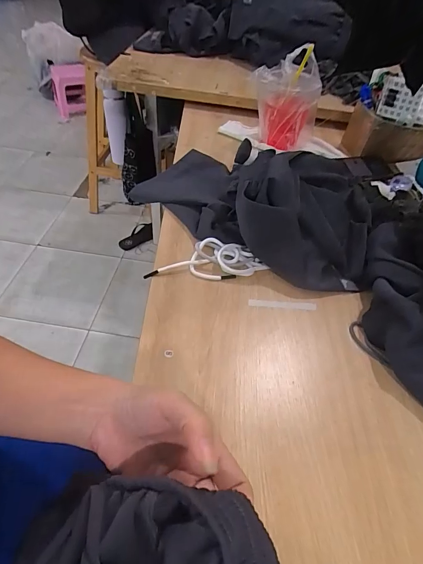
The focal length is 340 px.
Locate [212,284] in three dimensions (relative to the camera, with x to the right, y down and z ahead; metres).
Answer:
(0.002, 0.004, 0.512)

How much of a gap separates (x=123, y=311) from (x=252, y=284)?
0.974 m

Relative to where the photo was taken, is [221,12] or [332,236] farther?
[221,12]

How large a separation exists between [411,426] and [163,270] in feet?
1.215

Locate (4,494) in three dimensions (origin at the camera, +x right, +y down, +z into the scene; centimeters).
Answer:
(-20.2, 20.8, 33.6)

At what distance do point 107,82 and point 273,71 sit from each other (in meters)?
0.447

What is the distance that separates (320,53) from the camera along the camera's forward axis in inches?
38.88

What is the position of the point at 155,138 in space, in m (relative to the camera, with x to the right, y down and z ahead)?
(-0.212, -0.544, 1.301)

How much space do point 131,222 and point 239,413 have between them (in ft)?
5.018

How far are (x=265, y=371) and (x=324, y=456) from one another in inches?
4.30

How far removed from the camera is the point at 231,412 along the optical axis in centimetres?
38.6

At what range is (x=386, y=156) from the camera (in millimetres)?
779

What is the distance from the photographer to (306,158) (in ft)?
1.932

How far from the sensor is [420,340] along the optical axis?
39.4 centimetres

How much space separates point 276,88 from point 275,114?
49mm

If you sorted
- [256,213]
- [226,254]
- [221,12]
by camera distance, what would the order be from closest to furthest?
[256,213] → [226,254] → [221,12]

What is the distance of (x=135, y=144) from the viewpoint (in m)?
1.234

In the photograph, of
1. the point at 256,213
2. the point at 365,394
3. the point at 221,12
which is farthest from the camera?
the point at 221,12

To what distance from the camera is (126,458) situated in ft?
0.839

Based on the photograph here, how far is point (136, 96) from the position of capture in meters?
1.181

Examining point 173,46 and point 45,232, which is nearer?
point 173,46

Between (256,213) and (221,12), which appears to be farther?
(221,12)

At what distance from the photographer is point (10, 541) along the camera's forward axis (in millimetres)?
313
